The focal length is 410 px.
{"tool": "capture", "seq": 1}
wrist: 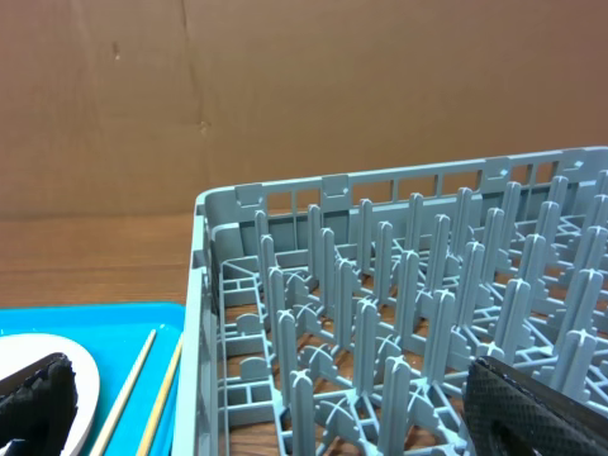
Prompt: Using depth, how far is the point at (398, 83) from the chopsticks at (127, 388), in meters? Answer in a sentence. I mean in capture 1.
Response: A string stretched from the point at (398, 83) to the chopsticks at (127, 388) would measure 0.477 meters.

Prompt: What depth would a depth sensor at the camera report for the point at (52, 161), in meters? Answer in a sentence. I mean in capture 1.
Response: In camera coordinates, the point at (52, 161) has a depth of 0.590 meters.

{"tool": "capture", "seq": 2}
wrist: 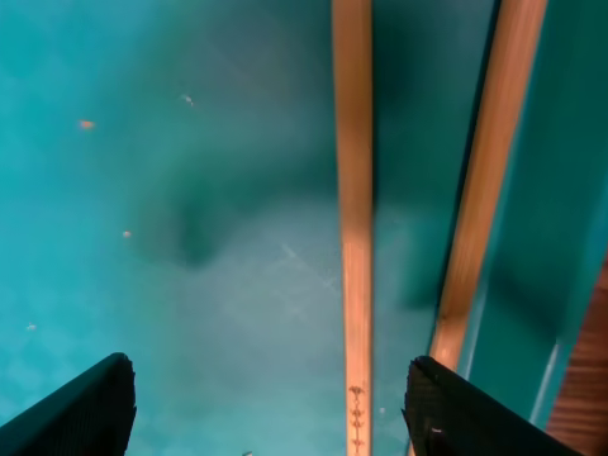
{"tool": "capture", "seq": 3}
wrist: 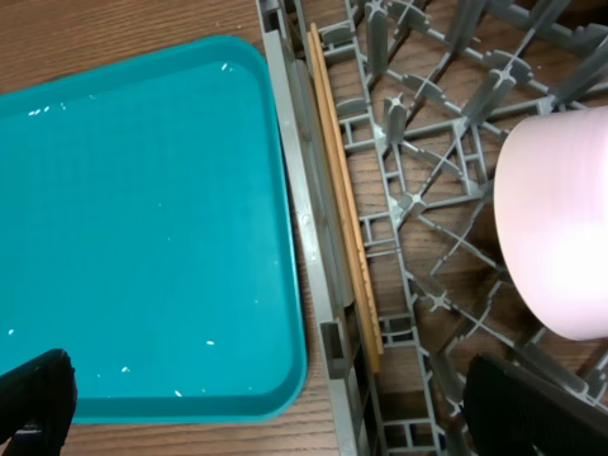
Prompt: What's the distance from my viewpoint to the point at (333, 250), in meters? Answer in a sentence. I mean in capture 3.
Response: The point at (333, 250) appears at a camera distance of 0.247 meters.

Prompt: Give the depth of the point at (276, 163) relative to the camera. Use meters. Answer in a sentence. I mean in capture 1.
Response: The distance from the camera to the point at (276, 163) is 0.597 meters.

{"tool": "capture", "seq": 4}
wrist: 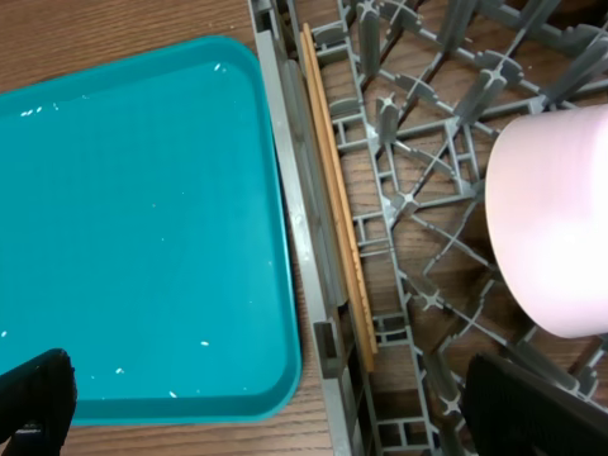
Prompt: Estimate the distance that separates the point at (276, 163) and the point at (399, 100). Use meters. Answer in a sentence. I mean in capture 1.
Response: The distance of the point at (276, 163) from the point at (399, 100) is about 0.187 meters.

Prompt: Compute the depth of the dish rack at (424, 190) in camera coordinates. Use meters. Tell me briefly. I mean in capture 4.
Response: The depth of the dish rack at (424, 190) is 0.302 meters.

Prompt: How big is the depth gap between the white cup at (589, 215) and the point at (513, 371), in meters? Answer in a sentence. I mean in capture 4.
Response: Measured from the camera, the white cup at (589, 215) sits behind the point at (513, 371) by 0.094 meters.

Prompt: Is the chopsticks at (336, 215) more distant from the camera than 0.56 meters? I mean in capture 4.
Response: no

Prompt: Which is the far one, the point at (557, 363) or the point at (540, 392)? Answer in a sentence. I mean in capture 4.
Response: Of the point at (557, 363) and the point at (540, 392), the camera is farther from the point at (557, 363).

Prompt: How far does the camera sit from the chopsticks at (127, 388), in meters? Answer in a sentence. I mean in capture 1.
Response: The chopsticks at (127, 388) appear at a camera distance of 0.313 meters.

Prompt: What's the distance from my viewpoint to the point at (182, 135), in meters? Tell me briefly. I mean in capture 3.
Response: The point at (182, 135) sits 0.342 meters from the camera.

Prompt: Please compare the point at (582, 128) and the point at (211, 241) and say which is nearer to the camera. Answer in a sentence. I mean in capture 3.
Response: The point at (582, 128) and the point at (211, 241) differ in depth, and the closer of them is the point at (582, 128).

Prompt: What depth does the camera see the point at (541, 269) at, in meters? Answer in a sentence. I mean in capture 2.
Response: From the lens, the point at (541, 269) is about 0.092 meters away.

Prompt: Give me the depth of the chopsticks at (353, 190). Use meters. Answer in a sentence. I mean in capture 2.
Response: Looking through the camera, the chopsticks at (353, 190) are about 0.097 meters away.

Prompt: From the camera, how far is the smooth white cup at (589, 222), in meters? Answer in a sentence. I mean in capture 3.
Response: Along the camera's viewing axis, the smooth white cup at (589, 222) is 0.180 meters out.

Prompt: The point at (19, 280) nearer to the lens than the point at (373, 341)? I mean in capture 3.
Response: no

